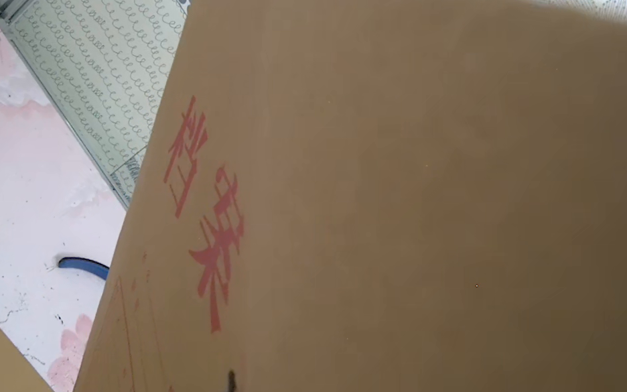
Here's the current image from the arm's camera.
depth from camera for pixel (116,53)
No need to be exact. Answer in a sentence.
In this image, the depth of pixel (116,53) is roughly 755 mm.

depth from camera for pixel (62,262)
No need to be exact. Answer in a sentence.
In this image, the depth of pixel (62,262) is roughly 563 mm.

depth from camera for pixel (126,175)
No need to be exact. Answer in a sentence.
In this image, the depth of pixel (126,175) is roughly 821 mm.

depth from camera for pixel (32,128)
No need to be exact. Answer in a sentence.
In this image, the depth of pixel (32,128) is roughly 629 mm.

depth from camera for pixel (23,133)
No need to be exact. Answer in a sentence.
In this image, the depth of pixel (23,133) is roughly 608 mm.

